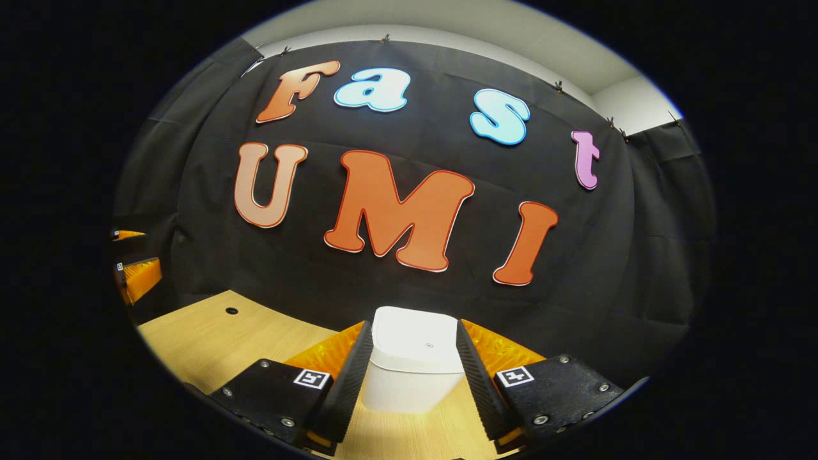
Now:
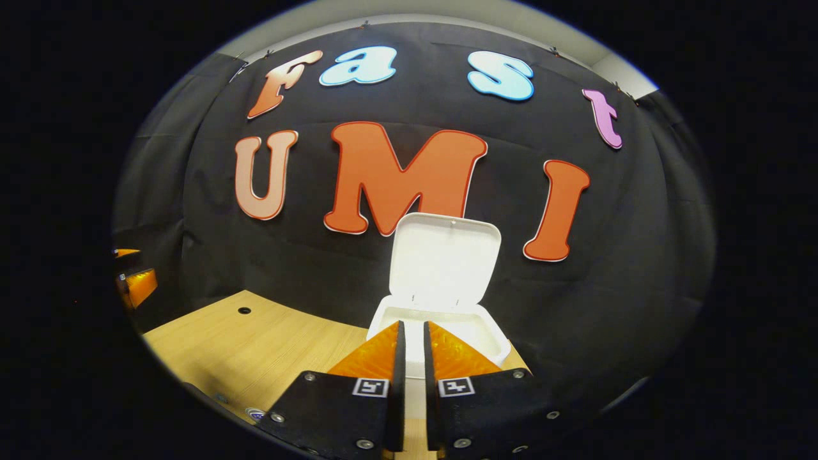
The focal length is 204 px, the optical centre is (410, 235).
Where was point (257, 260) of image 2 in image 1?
[248, 265]
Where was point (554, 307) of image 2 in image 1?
[517, 324]
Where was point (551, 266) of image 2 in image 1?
[516, 289]
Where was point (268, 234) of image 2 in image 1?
[265, 242]
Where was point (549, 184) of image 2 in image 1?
[521, 222]
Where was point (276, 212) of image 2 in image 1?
[276, 223]
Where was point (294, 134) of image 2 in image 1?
[304, 151]
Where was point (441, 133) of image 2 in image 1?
[437, 172]
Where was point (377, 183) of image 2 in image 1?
[377, 210]
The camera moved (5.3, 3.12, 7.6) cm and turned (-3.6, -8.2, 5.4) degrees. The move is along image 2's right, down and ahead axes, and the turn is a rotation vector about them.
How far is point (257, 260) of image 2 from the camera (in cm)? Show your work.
In image 1: (248, 265)
Lens distortion: too large to triangulate
Depth: about 54.9 cm
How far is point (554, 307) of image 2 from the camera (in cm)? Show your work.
In image 1: (517, 324)
Lens distortion: too large to triangulate
Depth: about 48.0 cm
